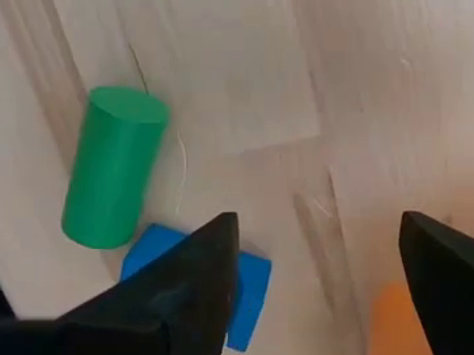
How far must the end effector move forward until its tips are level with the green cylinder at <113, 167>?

about 50 millimeters

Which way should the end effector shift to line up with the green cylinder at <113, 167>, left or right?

left

